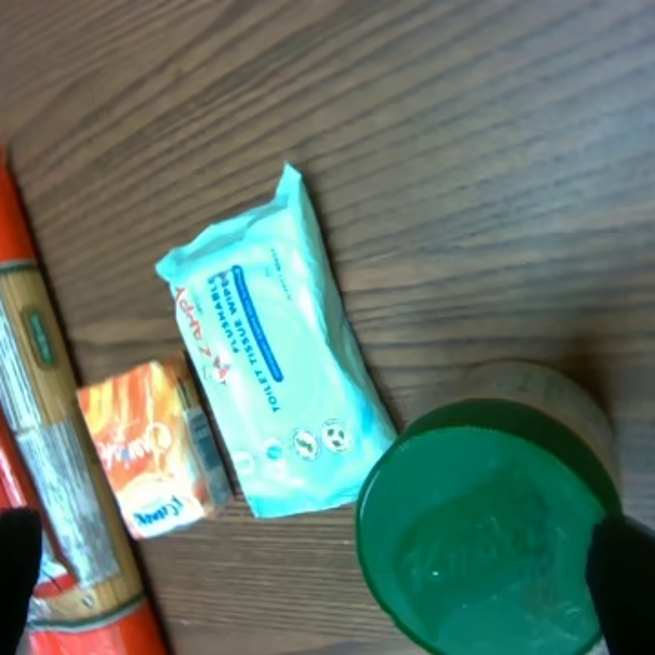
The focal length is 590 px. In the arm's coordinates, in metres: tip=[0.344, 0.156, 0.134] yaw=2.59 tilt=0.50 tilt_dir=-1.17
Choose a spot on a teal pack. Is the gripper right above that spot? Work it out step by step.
Teal pack: pixel (308, 430)
Spot straight below the gripper: (413, 433)
Error right in the picture ≈ -0.060 m
Error up in the picture ≈ -0.027 m
Picture right, in the arm's axes = (cos(yaw), sin(yaw)) = (cos(2.59), sin(2.59)) = (-0.852, 0.524)
Picture up, in the arm's axes = (-sin(yaw), cos(yaw)) = (-0.524, -0.852)
Move = error right · picture right + error up · picture up = -0.060 · (-0.852, 0.524) + (-0.027) · (-0.524, -0.852) = (0.065, -0.008) m
Target = tip + move = (0.344, 0.156) + (0.065, -0.008) = (0.409, 0.148) m
Distance to move = √(0.065² + (-0.008)²) = 0.065 m
Lined up (within 0.02 m)? 0.065 ≥ 0.02, so no
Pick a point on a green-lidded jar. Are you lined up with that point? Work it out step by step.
Green-lidded jar: pixel (493, 484)
Spot straight below the gripper: (413, 433)
Error right in the picture ≈ 0.019 m
Error up in the picture ≈ -0.010 m
Picture right, in the arm's axes = (cos(yaw), sin(yaw)) = (cos(2.59), sin(2.59)) = (-0.852, 0.524)
Picture up, in the arm's axes = (-sin(yaw), cos(yaw)) = (-0.524, -0.852)
Move = error right · picture right + error up · picture up = 0.019 · (-0.852, 0.524) + (-0.010) · (-0.524, -0.852) = (-0.011, 0.018) m
Target = tip + move = (0.344, 0.156) + (-0.011, 0.018) = (0.333, 0.174) m
Distance to move = √((-0.011)² + 0.018²) = 0.021 m
Lined up (within 0.02 m)? 0.021 ≥ 0.02, so no
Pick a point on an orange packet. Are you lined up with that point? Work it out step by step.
Orange packet: pixel (146, 417)
Spot straight below the gripper: (413, 433)
Error right in the picture ≈ -0.137 m
Error up in the picture ≈ -0.030 m, after correcting for the viewing angle (in raw pixels, the point is above the landing spot)
Picture right, in the arm's axes = (cos(yaw), sin(yaw)) = (cos(2.59), sin(2.59)) = (-0.852, 0.524)
Picture up, in the arm's axes = (-sin(yaw), cos(yaw)) = (-0.524, -0.852)
Move = error right · picture right + error up · picture up = -0.137 · (-0.852, 0.524) + (-0.030) · (-0.524, -0.852) = (0.132, -0.046) m
Target = tip + move = (0.344, 0.156) + (0.132, -0.046) = (0.476, 0.110) m
Distance to move = √(0.132² + (-0.046)²) = 0.140 m
Lined up (within 0.02 m)? 0.140 ≥ 0.02, so no
